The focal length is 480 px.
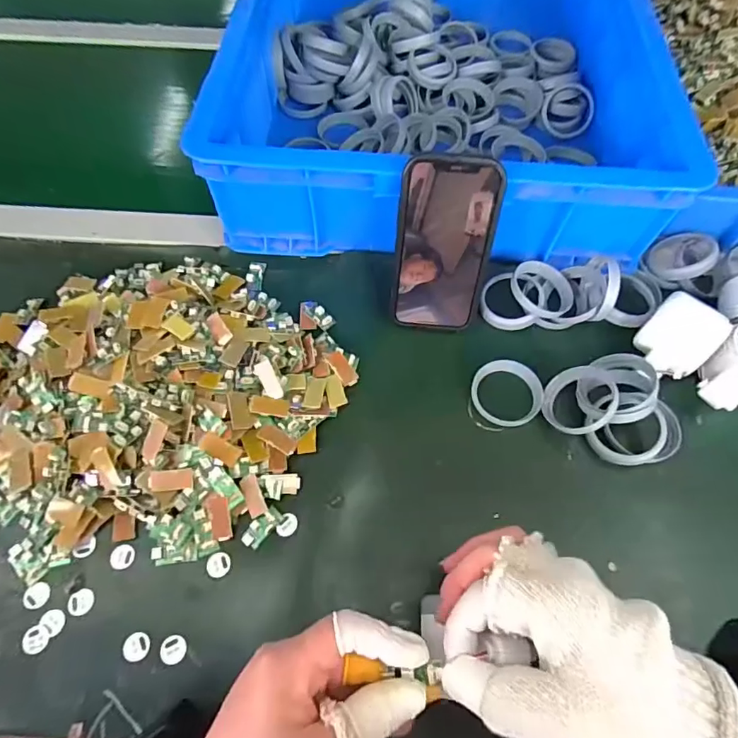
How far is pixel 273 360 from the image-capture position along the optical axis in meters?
0.413

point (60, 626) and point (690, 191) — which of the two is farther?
point (690, 191)

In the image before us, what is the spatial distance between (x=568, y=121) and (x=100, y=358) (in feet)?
1.865

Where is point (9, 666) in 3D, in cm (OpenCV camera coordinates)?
(-23.9, 19.7, 32.1)

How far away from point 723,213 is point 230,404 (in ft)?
1.597

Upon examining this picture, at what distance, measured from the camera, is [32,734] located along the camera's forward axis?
30.5cm

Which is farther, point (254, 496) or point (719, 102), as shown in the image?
point (719, 102)

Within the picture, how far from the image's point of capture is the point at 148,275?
0.474 meters

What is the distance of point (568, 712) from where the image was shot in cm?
21.3

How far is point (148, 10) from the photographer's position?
1277 mm

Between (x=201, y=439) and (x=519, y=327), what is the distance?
0.962 ft

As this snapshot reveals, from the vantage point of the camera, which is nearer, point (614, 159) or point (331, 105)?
point (614, 159)

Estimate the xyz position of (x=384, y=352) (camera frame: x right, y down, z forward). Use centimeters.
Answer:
(1.4, -1.5, 43.4)

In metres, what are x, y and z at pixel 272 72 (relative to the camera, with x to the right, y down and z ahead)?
(-0.112, -0.343, 0.560)

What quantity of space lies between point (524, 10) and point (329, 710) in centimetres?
100.6

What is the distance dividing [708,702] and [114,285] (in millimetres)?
524

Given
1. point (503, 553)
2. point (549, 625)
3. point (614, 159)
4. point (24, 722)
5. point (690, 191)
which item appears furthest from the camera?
point (614, 159)

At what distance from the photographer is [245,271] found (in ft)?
1.583

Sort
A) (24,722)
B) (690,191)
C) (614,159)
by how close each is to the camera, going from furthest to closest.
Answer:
(614,159) → (690,191) → (24,722)

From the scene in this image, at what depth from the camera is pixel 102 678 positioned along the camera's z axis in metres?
0.317

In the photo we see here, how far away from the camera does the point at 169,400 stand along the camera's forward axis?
1.253 feet

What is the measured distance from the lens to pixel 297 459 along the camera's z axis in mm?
385

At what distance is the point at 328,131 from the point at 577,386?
0.409 m
